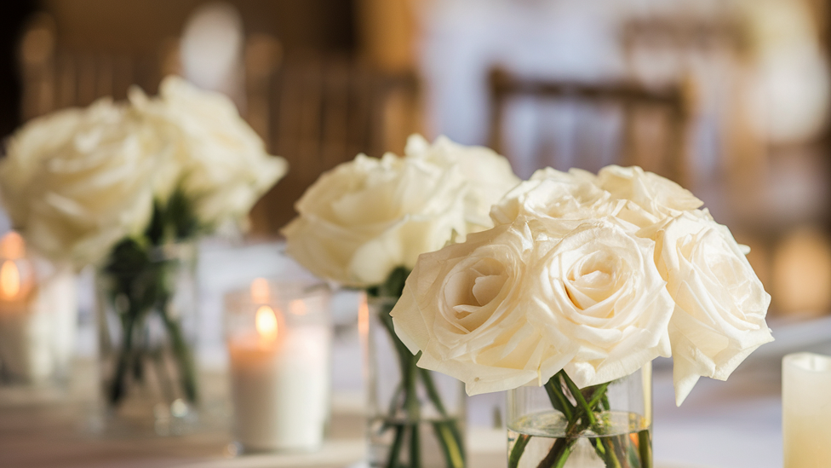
The distance from the camera to the rose bouquet located at (586, 314) comes out to 76.6 cm.
The distance from the camera to the spot at (375, 271) comes out to 93.9 cm.
The distance from the camera to the spot at (255, 386) comes out to 108.1 cm.
The distance from the camera to the spot at (519, 205) comes out to 82.6 cm.
The distance from the camera to the spot at (104, 431) comes out to 114.9 cm.
Measured in 3D, the distance from the rose bouquet located at (586, 314) to the spot at (104, 431) is 51.4 cm.
The distance of the spot at (519, 205) from the spot at (255, 386) is about 32.8 cm.
